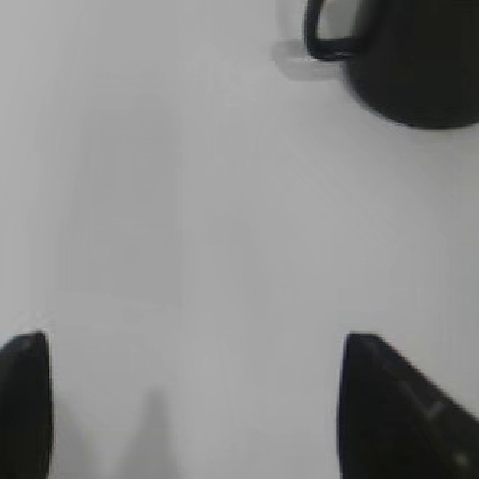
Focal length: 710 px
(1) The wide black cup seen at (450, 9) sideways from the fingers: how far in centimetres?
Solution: 12.0 right
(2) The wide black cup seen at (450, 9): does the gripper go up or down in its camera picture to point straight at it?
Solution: up
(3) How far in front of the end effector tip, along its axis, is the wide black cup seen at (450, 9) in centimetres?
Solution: 23.4
